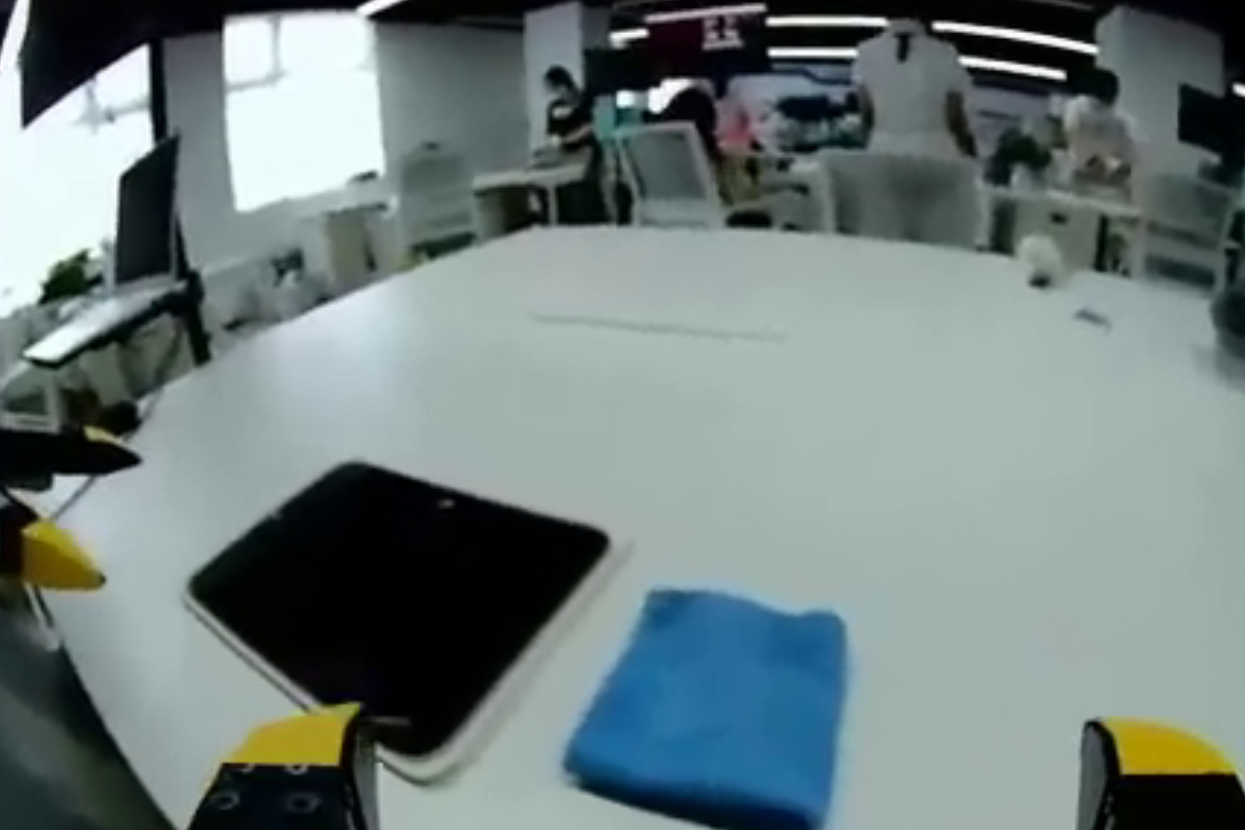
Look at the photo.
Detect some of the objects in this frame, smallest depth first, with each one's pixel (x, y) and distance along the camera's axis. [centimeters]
1. black tablet: [404, 597], 26.9 cm
2. white office chair: [875, 194], 165.7 cm
3. white office chair: [667, 168], 214.1 cm
4. white office chair: [1185, 223], 214.4 cm
5. computer monitor: [714, 42], 254.7 cm
6. white office chair: [436, 206], 344.5 cm
7. computer monitor: [609, 71], 364.0 cm

